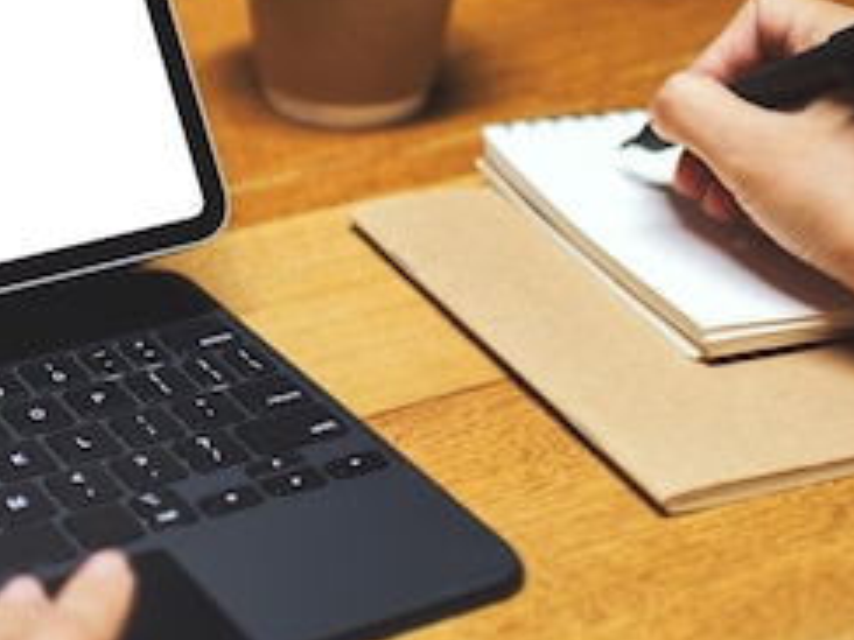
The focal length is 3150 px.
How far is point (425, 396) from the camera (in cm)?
85.5
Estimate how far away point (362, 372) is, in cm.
86.6
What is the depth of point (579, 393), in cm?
84.8
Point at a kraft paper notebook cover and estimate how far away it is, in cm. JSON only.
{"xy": [677, 389], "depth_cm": 84.8}
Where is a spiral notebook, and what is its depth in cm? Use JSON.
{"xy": [663, 243], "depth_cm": 89.9}
